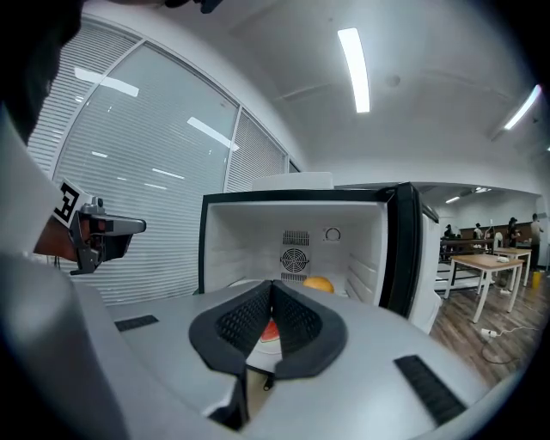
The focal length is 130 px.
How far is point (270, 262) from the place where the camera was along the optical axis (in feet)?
1.491

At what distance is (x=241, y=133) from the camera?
113.1 centimetres

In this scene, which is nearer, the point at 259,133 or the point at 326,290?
the point at 326,290

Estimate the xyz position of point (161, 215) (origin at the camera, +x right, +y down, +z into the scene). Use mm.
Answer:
(-664, -25, 620)

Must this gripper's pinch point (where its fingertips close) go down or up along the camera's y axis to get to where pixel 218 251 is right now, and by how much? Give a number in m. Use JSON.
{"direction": "down", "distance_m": 0.033}

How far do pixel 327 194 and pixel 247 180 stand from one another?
3.670 ft

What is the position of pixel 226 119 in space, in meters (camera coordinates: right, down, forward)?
(-0.443, -0.899, 0.966)

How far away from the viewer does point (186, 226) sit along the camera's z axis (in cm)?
75.5

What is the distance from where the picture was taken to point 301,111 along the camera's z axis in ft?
6.757

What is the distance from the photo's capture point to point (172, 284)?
0.644m

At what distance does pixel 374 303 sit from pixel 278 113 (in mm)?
2331

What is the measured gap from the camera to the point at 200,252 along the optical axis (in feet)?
0.966

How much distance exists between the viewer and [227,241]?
36.2cm

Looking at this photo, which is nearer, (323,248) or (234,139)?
(323,248)

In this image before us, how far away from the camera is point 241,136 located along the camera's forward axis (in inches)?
44.50

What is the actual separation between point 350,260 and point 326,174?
0.254m

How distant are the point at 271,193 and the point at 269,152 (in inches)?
60.73

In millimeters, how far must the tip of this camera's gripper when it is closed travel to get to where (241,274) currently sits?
365

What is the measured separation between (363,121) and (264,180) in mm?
3151

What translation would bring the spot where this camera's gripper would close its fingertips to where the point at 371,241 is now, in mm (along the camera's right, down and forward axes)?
(194, -9, 112)

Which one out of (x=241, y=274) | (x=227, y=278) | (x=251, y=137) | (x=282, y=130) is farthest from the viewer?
(x=282, y=130)

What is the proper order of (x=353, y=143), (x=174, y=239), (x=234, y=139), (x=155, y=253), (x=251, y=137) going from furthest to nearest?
1. (x=353, y=143)
2. (x=251, y=137)
3. (x=234, y=139)
4. (x=174, y=239)
5. (x=155, y=253)

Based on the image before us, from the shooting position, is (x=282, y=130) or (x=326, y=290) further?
(x=282, y=130)

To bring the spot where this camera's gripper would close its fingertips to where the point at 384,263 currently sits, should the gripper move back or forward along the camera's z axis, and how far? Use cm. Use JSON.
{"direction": "forward", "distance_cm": 7.1}

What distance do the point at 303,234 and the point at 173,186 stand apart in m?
0.806

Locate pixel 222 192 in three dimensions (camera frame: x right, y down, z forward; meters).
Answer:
(-0.429, -0.220, 0.992)

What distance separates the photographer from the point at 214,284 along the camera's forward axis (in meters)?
0.308
